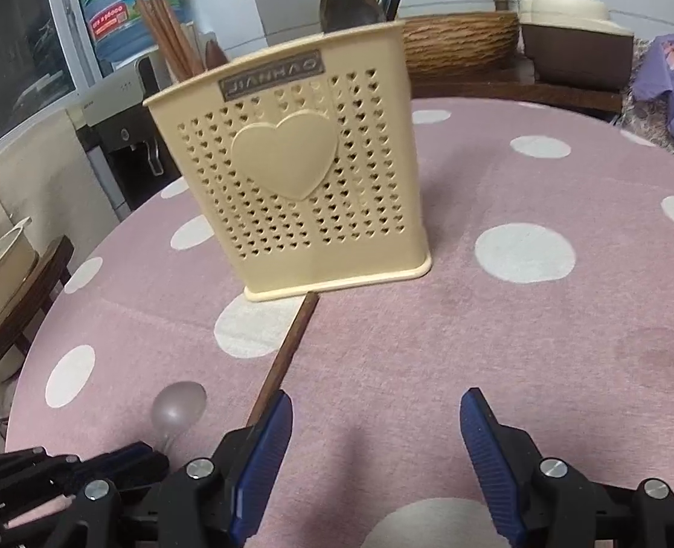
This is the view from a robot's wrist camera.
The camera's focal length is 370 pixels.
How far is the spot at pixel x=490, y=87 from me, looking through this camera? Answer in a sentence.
Measured from the camera, the spot at pixel x=490, y=87 is 0.615 metres away.

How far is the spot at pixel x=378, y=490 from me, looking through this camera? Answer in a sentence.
Measured from the camera, the spot at pixel x=378, y=490 is 0.140 metres away.

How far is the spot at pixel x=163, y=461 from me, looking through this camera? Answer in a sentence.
Measured from the camera, the spot at pixel x=163, y=461 is 0.163 metres away.

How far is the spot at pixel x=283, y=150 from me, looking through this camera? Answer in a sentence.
Measured from the camera, the spot at pixel x=283, y=150 is 0.185 metres away.

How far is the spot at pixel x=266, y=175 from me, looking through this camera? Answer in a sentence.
Measured from the camera, the spot at pixel x=266, y=175 is 0.196 metres away.

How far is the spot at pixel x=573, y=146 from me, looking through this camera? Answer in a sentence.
Measured from the camera, the spot at pixel x=573, y=146 is 0.341 metres away.

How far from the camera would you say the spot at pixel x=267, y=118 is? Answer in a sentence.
The spot at pixel x=267, y=118 is at a depth of 0.175 metres.

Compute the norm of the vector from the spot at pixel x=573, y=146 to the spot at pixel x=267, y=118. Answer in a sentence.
The distance from the spot at pixel x=573, y=146 to the spot at pixel x=267, y=118 is 0.349 metres.

